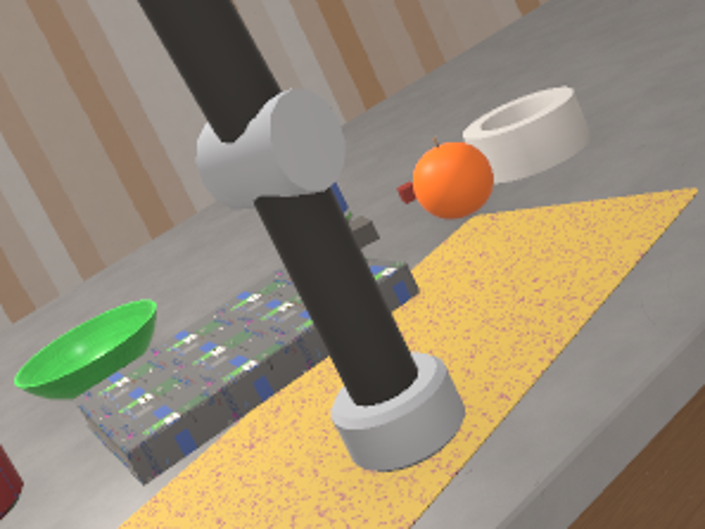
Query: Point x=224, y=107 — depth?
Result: 17.5in
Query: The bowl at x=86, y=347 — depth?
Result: 36.0in
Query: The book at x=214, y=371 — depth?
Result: 26.6in
